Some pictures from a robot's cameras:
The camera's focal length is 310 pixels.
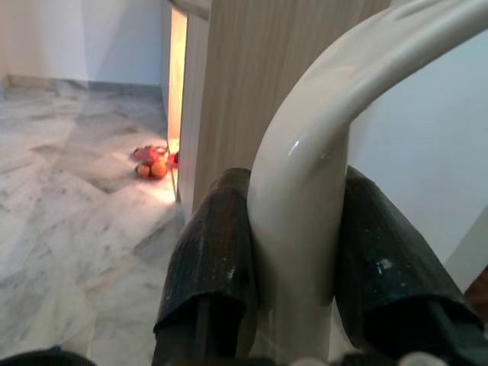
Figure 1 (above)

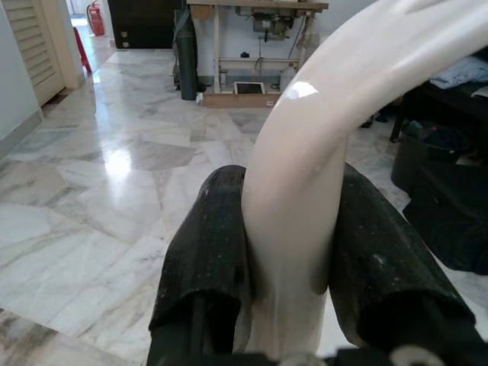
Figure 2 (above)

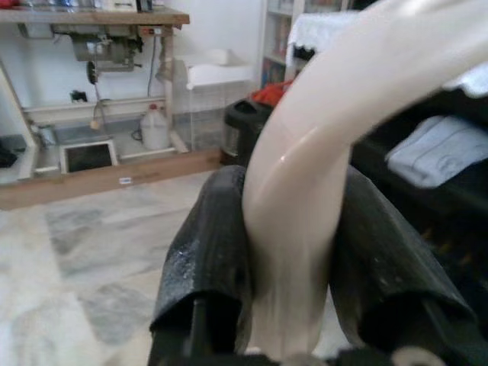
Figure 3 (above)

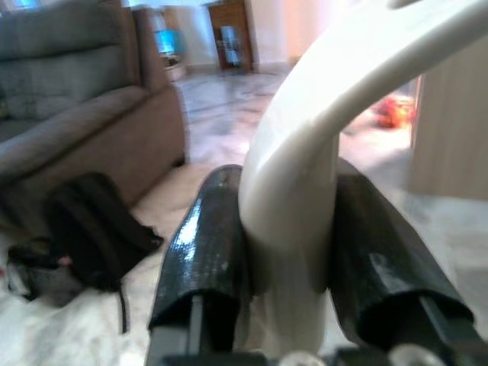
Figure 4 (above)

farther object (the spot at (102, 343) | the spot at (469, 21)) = spot at (102, 343)
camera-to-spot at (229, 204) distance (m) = 0.071
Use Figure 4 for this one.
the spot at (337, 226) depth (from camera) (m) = 0.067
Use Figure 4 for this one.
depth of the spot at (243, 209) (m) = 0.065
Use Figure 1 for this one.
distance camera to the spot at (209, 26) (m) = 0.761
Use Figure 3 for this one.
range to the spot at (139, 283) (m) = 0.999
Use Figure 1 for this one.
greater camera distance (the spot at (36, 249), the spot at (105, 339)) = spot at (36, 249)
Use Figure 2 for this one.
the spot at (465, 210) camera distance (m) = 1.017
